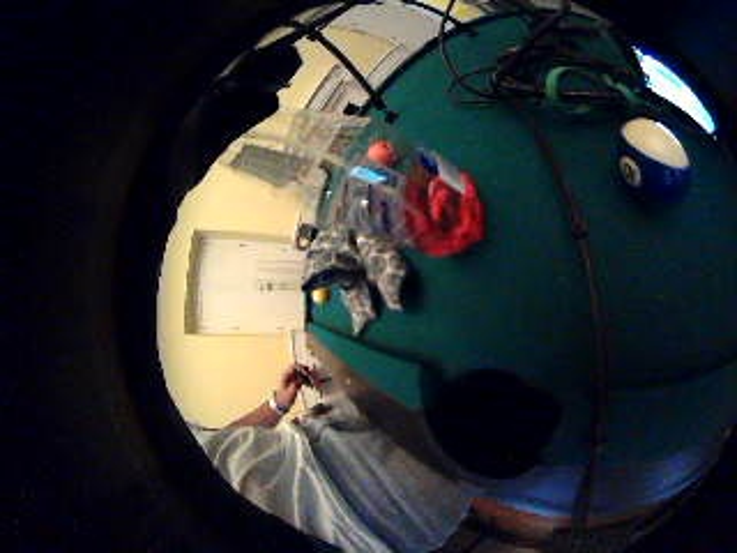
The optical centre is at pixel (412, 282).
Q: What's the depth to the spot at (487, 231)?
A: That's 15.5 centimetres.
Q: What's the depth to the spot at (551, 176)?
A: That's 10.4 centimetres.
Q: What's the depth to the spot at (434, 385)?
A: That's 16.0 centimetres.
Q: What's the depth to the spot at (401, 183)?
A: That's 11.4 centimetres.
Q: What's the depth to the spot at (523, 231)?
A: That's 12.7 centimetres.
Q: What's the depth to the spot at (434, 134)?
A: That's 22.2 centimetres.
